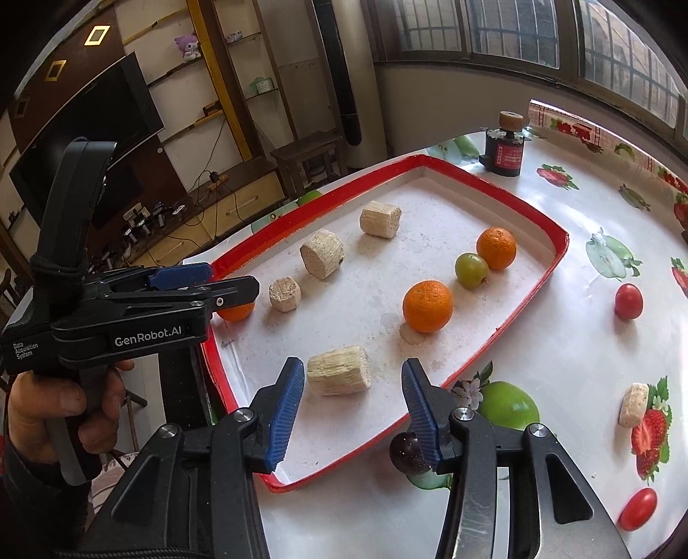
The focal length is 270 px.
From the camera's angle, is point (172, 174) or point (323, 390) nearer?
point (323, 390)

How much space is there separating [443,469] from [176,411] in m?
0.204

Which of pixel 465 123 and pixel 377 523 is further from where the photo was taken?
pixel 465 123

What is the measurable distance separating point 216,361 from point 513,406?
20.6 centimetres

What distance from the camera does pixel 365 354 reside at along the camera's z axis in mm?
164

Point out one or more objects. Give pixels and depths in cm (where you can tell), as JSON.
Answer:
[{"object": "red-rimmed white tray", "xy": [555, 257]}, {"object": "dark jar", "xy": [504, 145], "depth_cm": 26.8}, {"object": "dark plum", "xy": [406, 452], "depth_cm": 11.7}]

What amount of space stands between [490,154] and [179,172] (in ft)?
6.633

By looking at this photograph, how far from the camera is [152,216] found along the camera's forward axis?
139.3cm

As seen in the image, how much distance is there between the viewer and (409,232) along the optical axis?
24.4cm

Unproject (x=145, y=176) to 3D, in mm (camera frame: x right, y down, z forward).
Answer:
(-1462, -851, 1315)

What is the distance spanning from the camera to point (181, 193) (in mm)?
1585

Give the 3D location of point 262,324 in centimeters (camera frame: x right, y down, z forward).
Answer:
(-7.3, 2.3, 20.8)

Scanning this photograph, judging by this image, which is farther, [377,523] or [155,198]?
[155,198]

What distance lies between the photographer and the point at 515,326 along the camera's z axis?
0.560 ft

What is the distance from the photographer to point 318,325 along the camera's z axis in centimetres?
19.9

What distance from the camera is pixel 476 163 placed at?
326 mm

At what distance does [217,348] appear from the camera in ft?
0.650

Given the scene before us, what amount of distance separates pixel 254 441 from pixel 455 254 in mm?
209
